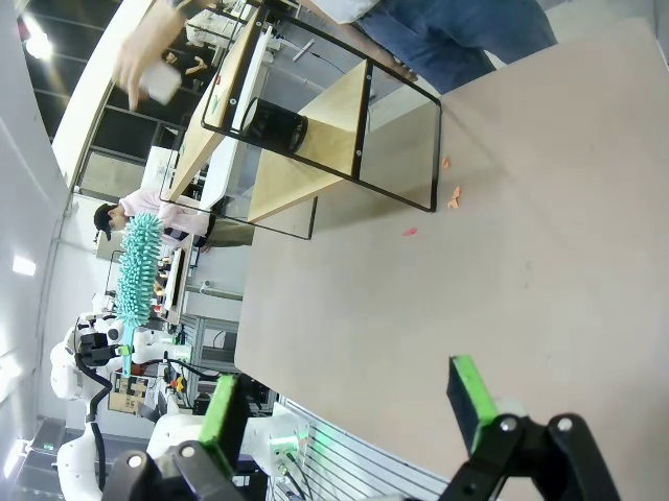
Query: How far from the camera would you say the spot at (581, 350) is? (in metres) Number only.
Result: 0.328
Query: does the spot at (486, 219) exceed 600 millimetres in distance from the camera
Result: No.
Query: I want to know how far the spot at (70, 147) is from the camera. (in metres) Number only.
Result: 4.478
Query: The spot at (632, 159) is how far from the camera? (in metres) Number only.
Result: 0.305
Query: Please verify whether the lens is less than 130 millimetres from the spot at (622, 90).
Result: No.
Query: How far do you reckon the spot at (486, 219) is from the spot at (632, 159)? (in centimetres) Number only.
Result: 21.5
